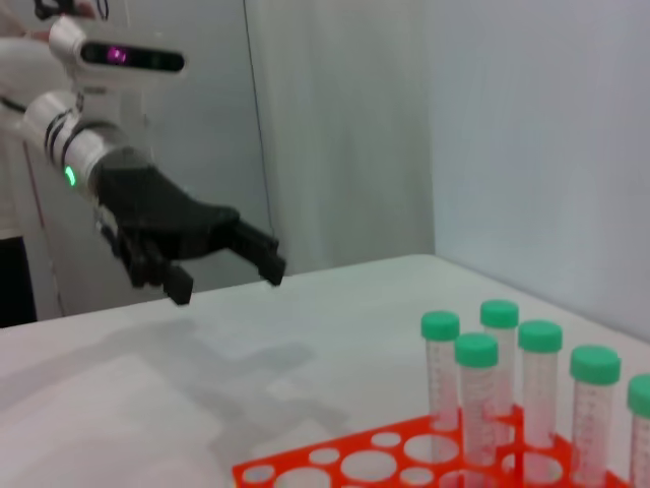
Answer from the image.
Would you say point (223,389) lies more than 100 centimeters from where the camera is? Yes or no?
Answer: No
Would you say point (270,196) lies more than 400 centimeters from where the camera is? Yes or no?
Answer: No
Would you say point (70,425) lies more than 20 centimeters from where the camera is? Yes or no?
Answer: Yes
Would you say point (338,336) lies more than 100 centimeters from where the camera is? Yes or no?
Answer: No
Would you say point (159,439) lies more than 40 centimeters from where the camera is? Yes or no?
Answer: Yes
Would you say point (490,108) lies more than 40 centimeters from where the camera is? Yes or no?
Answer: Yes
